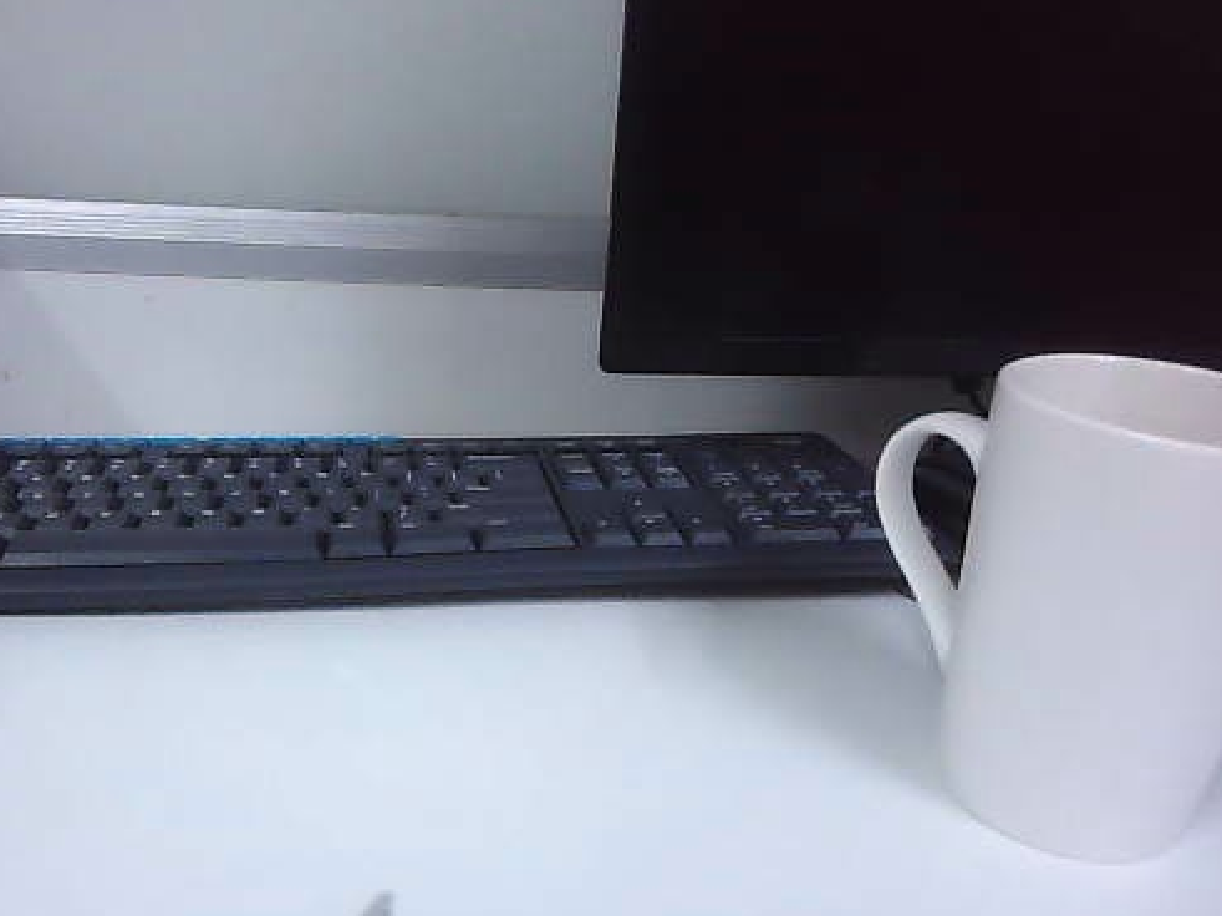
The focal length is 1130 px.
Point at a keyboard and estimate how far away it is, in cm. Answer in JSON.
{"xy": [6, 523], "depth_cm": 41.3}
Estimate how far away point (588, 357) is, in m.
0.61
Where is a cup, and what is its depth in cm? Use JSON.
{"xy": [1096, 635], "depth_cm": 28.5}
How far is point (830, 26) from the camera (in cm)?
39.1
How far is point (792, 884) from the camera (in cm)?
29.6
